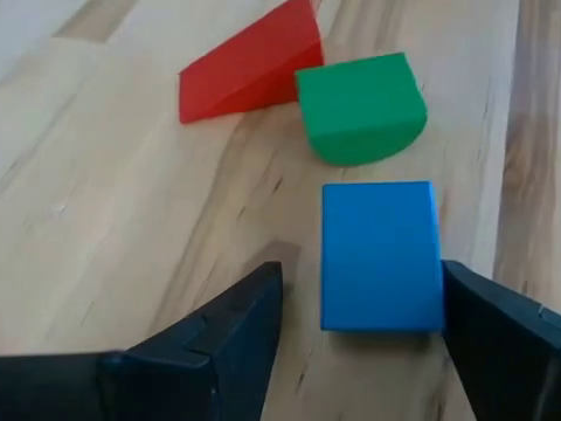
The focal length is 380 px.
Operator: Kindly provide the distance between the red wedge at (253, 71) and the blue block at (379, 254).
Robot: I'd say 86 millimeters.
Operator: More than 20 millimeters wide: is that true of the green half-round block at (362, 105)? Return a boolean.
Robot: true
